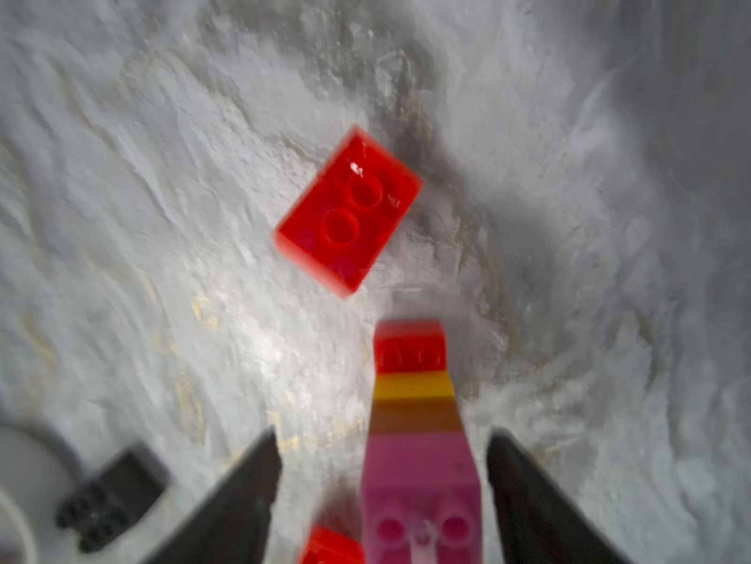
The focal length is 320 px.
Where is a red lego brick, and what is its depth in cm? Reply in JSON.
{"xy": [334, 231], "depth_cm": 11.4}
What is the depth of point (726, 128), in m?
0.14
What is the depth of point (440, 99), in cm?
13.7
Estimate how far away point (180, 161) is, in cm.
14.3
